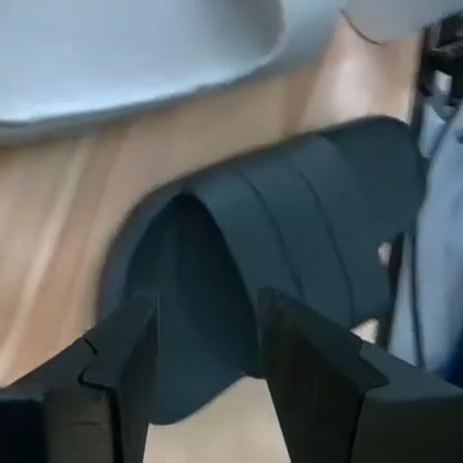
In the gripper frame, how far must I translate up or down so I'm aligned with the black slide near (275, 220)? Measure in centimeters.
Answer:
0.2 centimetres up
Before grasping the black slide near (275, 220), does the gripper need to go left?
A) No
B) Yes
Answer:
A
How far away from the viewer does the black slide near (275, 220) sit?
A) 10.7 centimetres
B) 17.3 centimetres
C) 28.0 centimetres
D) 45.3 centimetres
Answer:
B
